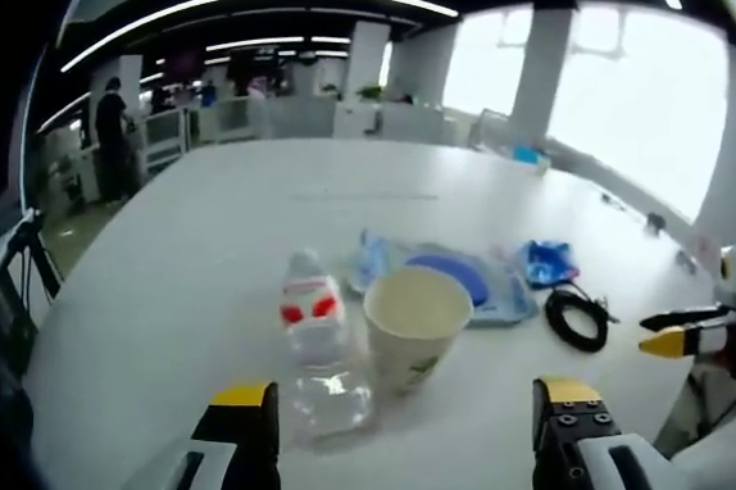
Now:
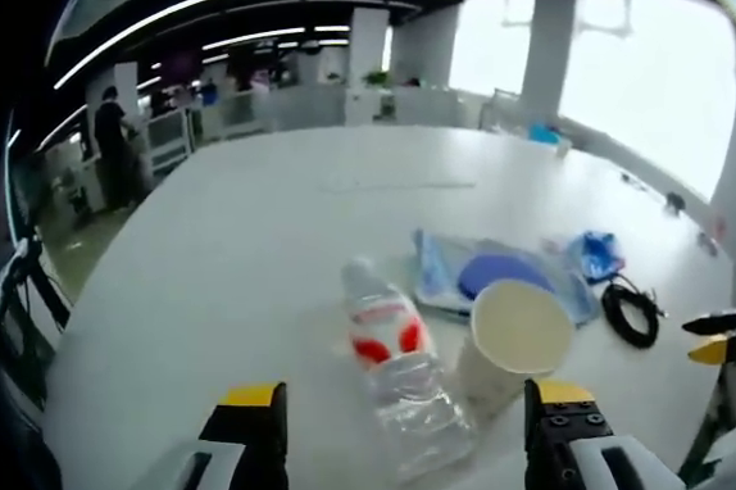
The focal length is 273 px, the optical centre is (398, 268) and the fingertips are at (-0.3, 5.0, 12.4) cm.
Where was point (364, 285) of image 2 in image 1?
[304, 271]
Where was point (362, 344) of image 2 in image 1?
[288, 314]
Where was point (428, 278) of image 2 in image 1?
[366, 272]
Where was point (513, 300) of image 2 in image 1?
[415, 283]
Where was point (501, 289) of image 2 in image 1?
[408, 273]
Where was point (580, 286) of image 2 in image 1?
[518, 288]
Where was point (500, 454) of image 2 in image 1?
[410, 425]
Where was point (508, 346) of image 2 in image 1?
[405, 322]
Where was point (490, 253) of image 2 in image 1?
[431, 254]
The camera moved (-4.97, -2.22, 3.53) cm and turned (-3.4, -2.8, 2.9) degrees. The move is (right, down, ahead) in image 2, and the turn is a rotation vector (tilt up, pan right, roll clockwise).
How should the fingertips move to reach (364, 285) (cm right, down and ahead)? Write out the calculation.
Same point in image 1: (304, 271)
Lens distortion: too large to triangulate
Estimated depth ≈ 20.8 cm
Right of the camera = (x − centre x) × depth ÷ focal length = (364 − 398) × 20.8 ÷ 273 = -2.6 cm
Down from the camera = (y − centre y) × depth ÷ focal length = (285 − 268) × 20.8 ÷ 273 = 1.3 cm
From the fingertips = (right, down, depth) − fingertips = (-2.6, 1.3, 20.8) − (-0.3, 5.0, 12.4) = (-2.3, -3.7, 8.4) cm
Between the fingers? no
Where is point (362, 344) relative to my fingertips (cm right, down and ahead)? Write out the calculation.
Same point in image 1: (288, 314)
Lens distortion: too large to triangulate
Estimated depth ≈ 16.2 cm
Right of the camera ≈ -2.2 cm
Down from the camera ≈ 4.7 cm
From the fingertips = (right, down, depth) − fingertips = (-2.2, 4.7, 16.2) − (-0.3, 5.0, 12.4) = (-1.9, -0.3, 3.8) cm
Between the fingers? no
